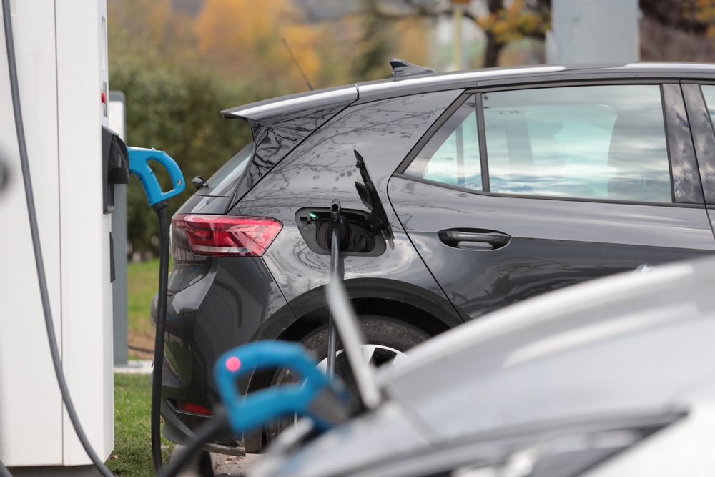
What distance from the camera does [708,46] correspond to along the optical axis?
1612 inches

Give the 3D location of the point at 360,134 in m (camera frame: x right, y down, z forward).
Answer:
(0.01, -0.39, 6.02)

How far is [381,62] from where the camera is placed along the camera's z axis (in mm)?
72125

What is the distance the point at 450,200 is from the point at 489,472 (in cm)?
383

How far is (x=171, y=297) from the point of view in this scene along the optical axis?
6195 mm

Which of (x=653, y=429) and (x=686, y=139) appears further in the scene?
(x=686, y=139)

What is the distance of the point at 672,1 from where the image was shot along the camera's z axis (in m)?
27.6

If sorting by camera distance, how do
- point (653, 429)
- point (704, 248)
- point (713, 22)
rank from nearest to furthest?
1. point (653, 429)
2. point (704, 248)
3. point (713, 22)

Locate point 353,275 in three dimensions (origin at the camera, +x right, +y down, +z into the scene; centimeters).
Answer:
(-1, 13, 573)

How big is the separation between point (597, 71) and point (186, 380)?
1989mm

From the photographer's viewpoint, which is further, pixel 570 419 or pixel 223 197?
pixel 223 197

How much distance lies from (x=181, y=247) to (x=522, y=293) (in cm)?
137

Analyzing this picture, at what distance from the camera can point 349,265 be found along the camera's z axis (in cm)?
575

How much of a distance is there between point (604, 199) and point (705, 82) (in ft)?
2.15

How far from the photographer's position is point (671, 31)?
132 feet

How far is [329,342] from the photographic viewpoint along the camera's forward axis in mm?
5484

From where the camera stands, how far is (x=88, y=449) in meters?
5.65

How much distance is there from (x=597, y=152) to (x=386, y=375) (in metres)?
3.52

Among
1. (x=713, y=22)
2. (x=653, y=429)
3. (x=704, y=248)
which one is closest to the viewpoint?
(x=653, y=429)

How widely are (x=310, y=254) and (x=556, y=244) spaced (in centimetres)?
89

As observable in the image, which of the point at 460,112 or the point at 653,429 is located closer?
the point at 653,429

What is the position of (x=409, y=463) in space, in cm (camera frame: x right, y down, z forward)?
(7, 29, 208)

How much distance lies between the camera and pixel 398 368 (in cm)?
280
